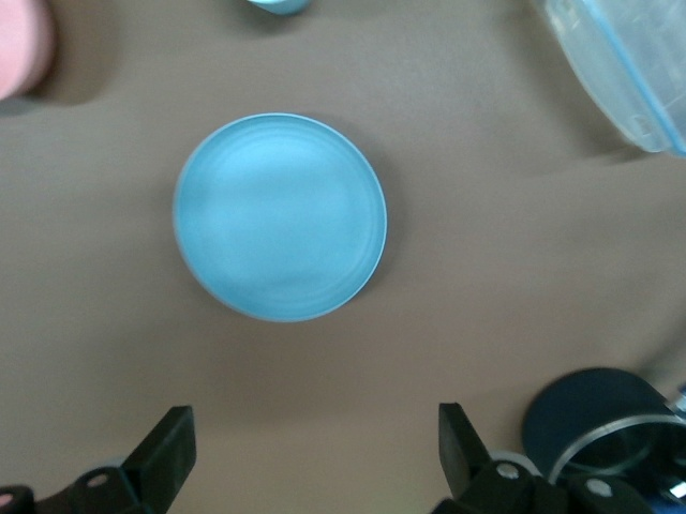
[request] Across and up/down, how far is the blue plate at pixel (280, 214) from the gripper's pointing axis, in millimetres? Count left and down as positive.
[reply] (50, -74)
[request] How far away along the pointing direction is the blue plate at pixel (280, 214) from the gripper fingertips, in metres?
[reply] 0.250
